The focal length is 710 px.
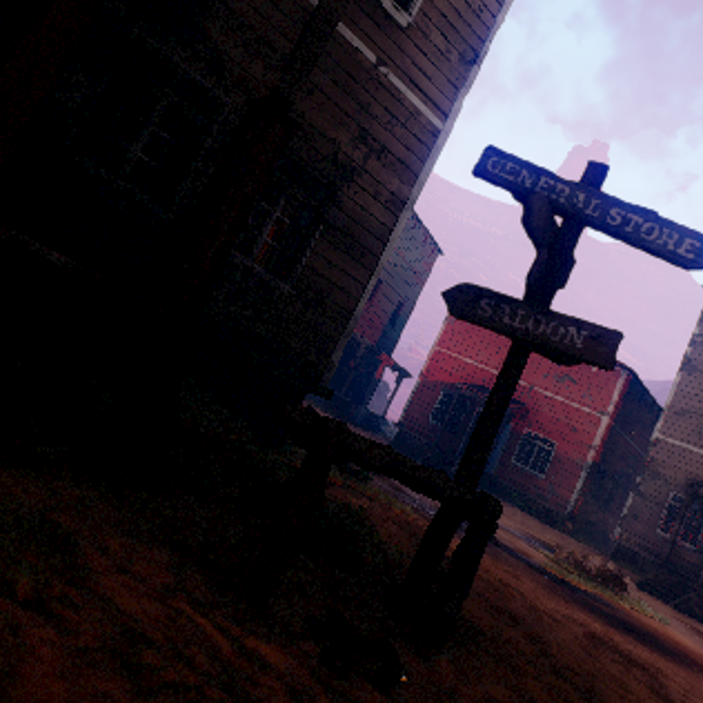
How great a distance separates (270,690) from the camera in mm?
2850

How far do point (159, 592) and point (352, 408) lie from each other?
32713mm

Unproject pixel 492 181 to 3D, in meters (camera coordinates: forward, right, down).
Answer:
(5.42, 1.06, -1.31)

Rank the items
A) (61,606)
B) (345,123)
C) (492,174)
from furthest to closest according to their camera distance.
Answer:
(345,123), (492,174), (61,606)

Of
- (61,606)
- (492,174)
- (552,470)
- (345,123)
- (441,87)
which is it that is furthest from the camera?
(552,470)

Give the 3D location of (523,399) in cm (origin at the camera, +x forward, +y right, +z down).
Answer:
(3230, 710, 170)

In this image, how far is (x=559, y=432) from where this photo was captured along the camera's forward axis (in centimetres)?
3126

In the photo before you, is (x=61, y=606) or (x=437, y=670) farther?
(x=437, y=670)

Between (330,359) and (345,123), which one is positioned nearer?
(345,123)

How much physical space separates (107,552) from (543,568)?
12241 millimetres

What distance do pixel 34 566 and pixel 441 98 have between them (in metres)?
8.76

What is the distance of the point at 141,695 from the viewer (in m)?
2.31

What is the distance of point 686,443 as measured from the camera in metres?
28.4

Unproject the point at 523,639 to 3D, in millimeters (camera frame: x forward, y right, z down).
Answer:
(6485, 1315, 2200)

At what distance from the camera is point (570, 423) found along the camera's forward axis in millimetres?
31133

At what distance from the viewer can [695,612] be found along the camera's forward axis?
23898 millimetres

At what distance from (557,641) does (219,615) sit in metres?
4.98

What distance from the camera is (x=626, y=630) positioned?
11.5m

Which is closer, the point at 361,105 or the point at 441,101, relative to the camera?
the point at 361,105

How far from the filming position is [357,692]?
331cm

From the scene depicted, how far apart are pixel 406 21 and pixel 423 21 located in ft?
1.33

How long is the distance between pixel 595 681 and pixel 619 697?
0.19 m

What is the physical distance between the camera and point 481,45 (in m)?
10.1
